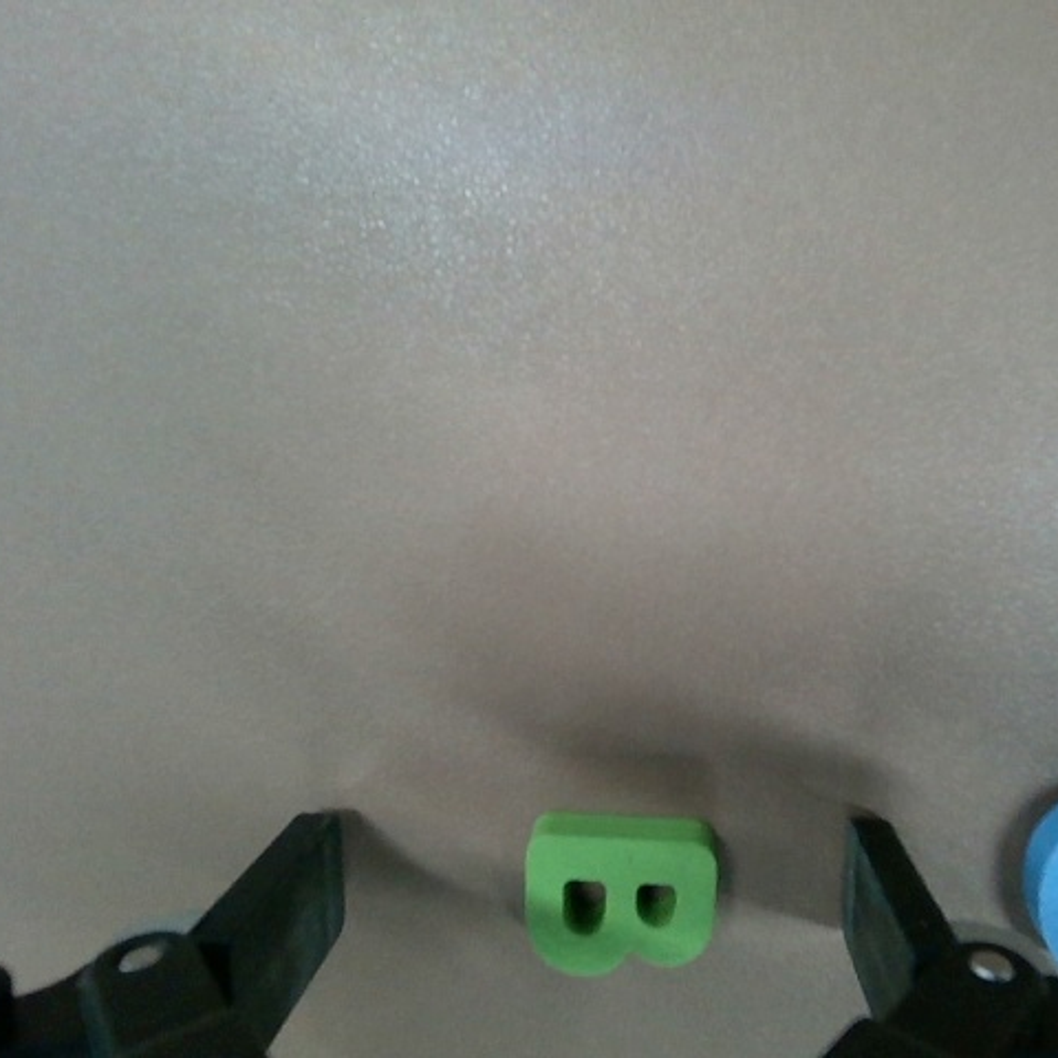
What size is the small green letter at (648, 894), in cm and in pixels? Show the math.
True size: about 3.0 cm
Opposite edges: (527, 894), (715, 894)
Size in the image = 715 - 527 = 188 px
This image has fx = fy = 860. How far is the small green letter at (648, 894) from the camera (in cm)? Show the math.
Depth = focal length * true size / size in the image = 860 * 3.0 / 188 = 13.7 cm
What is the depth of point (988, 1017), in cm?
9.5
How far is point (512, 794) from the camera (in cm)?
14.5
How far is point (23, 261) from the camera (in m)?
0.14
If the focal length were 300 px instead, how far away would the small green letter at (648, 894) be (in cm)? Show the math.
Depth = focal length * true size / size in the image = 300 * 3.0 / 188 = 4.8 cm
